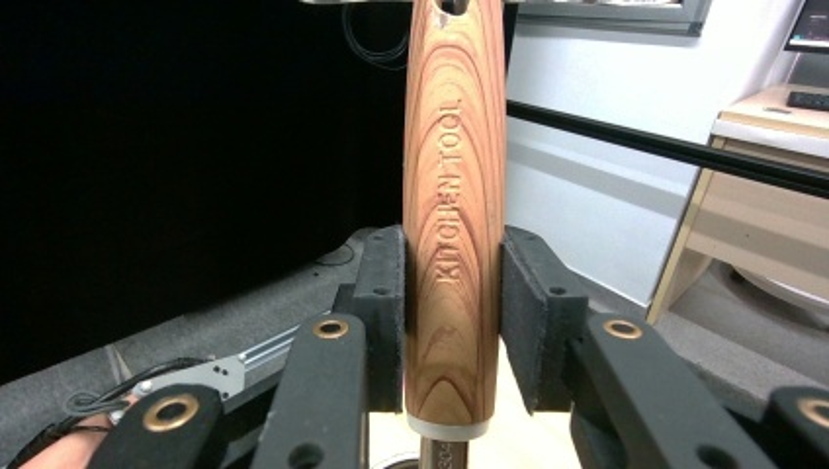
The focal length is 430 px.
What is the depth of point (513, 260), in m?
0.091
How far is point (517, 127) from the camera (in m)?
1.585
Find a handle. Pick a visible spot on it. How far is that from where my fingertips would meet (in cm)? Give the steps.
Where the fingertips would meet: pixel (447, 259), depth ≈ 11.2 cm
Handle: pixel (456, 102), depth ≈ 9.2 cm
Ahead = object depth − fingertip depth = 9.2 − 11.2 = -2.0 cm
Right of the fingertips ≈ 0.0 cm
Down from the fingertips ≈ -3.5 cm
Distance = √(ahead² + right² + down²) = √((-2.0)² + 0.0² + (-3.5)²) = 4.0 cm
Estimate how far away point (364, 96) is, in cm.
146.0
